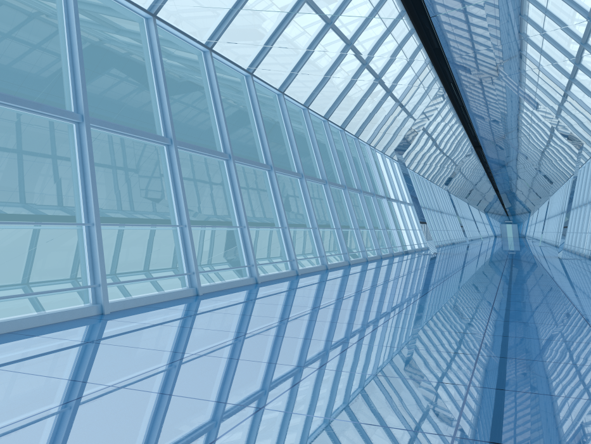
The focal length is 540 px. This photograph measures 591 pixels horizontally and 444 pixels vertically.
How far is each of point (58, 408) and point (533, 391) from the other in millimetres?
2779

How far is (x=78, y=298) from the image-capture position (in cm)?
4636

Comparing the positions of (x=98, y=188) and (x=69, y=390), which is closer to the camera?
(x=69, y=390)

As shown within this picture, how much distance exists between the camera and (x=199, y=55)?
42897mm

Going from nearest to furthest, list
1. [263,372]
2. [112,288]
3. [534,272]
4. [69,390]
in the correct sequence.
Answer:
[69,390] → [263,372] → [534,272] → [112,288]

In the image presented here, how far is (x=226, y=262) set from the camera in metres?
36.0

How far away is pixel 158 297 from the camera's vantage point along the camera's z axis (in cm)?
750

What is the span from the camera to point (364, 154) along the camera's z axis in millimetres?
38658

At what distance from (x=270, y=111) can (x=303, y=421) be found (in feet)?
113

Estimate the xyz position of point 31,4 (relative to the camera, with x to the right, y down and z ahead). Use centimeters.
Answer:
(-2660, -2099, 5001)

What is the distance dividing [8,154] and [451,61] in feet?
167

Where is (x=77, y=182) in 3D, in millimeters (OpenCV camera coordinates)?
(-18763, -3336, 47272)

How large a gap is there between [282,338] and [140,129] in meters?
42.0

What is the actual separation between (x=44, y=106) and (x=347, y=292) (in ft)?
17.4

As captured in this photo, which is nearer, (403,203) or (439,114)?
(439,114)

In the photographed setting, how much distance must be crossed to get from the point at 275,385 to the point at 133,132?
197 inches

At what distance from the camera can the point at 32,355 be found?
4477 mm

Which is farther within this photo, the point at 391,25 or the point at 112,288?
the point at 112,288

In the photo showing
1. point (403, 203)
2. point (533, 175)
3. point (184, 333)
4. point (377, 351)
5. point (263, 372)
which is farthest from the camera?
point (533, 175)

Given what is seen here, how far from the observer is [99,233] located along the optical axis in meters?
6.59

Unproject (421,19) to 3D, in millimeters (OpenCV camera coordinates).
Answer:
(1729, -2660, 6873)

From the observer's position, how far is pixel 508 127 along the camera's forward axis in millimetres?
15097

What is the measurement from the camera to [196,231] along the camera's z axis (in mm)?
38473
